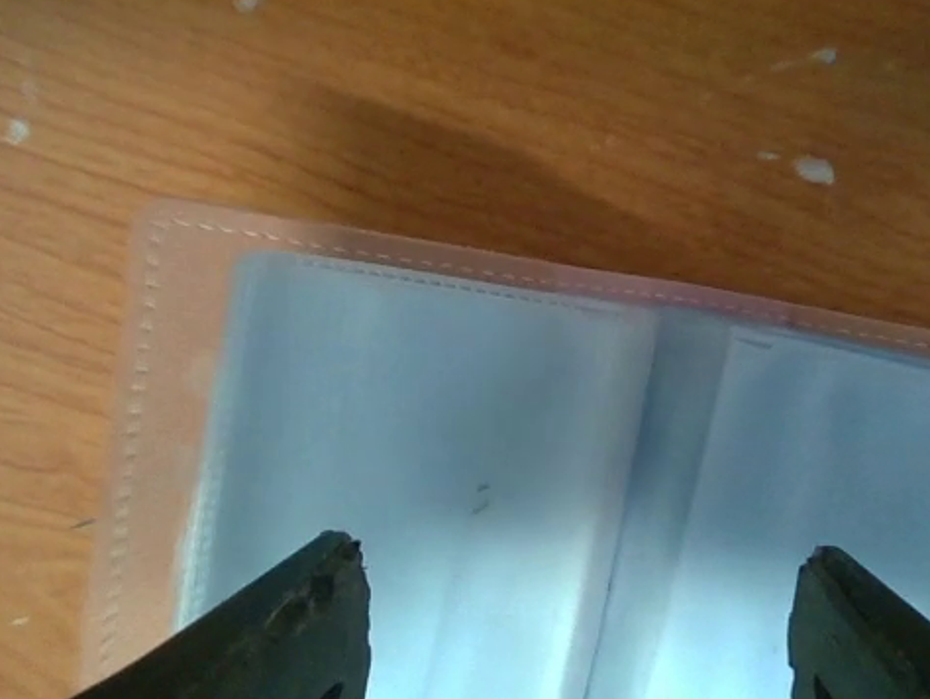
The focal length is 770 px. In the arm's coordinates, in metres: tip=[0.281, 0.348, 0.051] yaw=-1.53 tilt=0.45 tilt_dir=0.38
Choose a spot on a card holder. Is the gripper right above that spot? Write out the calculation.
Card holder: at (726, 432)
Going straight down, the gripper lands at: (616, 506)
Offset right in the picture ≈ 0.017 m
Offset up in the picture ≈ 0.012 m
Picture right, in the arm's axes = (cos(yaw), sin(yaw)) = (cos(-1.53), sin(-1.53)) = (0.041, -0.999)
Picture up, in the arm's axes = (-sin(yaw), cos(yaw)) = (0.999, 0.041)
Move = offset right · picture right + offset up · picture up = 0.017 · (0.041, -0.999) + 0.012 · (0.999, 0.041) = (0.013, -0.016) m
Target = tip + move = (0.281, 0.348) + (0.013, -0.016) = (0.294, 0.332) m
Length of the move = √(0.013² + (-0.016)²) = 0.021 m
Lined up (within 0.02 m)? 0.021 ≥ 0.02, so no
